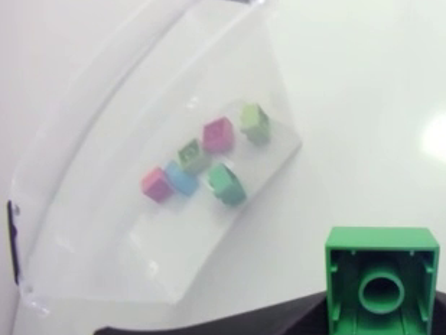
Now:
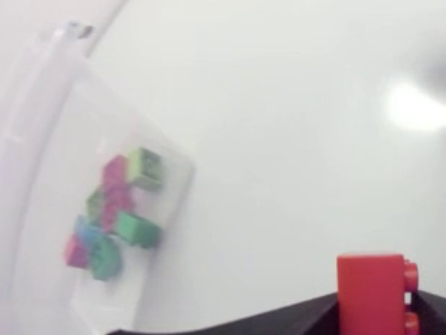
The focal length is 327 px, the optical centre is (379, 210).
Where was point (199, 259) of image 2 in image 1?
[291, 221]
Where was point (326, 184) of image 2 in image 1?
[416, 182]
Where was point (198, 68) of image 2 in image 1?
[304, 65]
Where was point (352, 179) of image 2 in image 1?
[437, 183]
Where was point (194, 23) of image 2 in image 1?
[298, 24]
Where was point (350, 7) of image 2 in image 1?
[443, 50]
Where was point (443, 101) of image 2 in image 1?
out of view
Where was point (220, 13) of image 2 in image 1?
[325, 22]
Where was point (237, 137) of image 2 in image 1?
[341, 131]
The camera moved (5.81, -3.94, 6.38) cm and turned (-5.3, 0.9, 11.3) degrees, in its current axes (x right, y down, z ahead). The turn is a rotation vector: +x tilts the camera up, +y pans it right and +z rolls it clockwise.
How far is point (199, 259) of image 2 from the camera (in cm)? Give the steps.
Same point in image 1: (291, 221)
Lens distortion: too large to triangulate
Depth ≈ 23.2 cm
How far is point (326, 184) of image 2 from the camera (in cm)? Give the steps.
Same point in image 1: (416, 182)
Lens distortion: small
With the camera's turn undone = (416, 182) rotated by (5.3, -0.9, -11.3) degrees = (402, 145)
Parallax in x = 402 − 326 = 76 px
Pixels from centre = 402 − 379 = 23 px
Depth = (focal length × move right − pixels from centre × move ahead) ÷ parallax = (327 × 5.81 − 23 × 6.38) ÷ 76 = (1899.87 − 146.74) ÷ 76 = 1753.13 ÷ 76 = 23.1 cm
